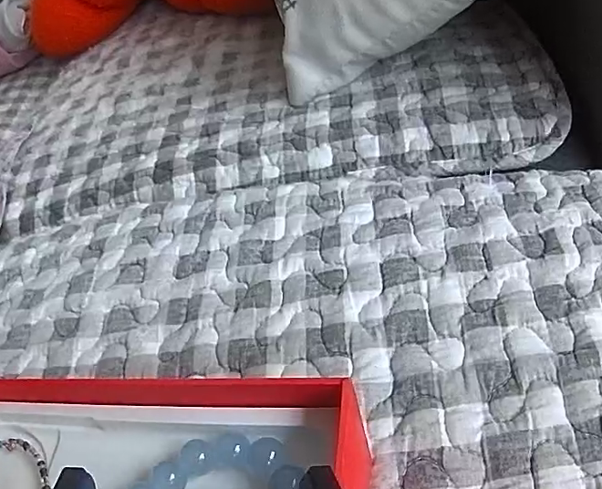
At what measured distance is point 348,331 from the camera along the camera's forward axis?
0.23m

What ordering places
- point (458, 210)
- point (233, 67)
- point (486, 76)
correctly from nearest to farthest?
point (458, 210) < point (486, 76) < point (233, 67)

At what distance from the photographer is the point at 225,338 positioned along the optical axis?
0.24 metres

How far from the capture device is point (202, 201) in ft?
1.08

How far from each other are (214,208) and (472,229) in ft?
0.47

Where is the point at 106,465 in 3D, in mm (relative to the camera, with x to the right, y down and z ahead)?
(-65, 75, 171)

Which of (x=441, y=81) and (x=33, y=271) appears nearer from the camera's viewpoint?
(x=33, y=271)

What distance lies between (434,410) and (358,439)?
2.00 inches

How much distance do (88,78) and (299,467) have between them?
20.94 inches

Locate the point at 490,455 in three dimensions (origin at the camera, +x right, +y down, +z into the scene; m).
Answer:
(0.069, 0.071, 0.181)

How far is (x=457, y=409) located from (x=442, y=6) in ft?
0.80

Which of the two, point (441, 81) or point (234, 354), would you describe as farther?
point (441, 81)

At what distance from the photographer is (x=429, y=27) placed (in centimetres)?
34.4

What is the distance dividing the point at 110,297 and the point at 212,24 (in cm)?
39.5

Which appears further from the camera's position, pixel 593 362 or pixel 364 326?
pixel 364 326

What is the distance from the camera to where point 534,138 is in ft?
1.05

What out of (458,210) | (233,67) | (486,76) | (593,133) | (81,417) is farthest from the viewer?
(233,67)

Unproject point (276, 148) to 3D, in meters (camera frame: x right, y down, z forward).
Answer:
(-0.015, -0.063, 0.366)

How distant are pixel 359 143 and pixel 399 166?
0.100 feet

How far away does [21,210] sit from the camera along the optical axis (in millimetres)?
415

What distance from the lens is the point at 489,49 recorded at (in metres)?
0.39

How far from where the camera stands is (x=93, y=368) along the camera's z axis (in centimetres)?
25.1

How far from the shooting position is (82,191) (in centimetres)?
40.1
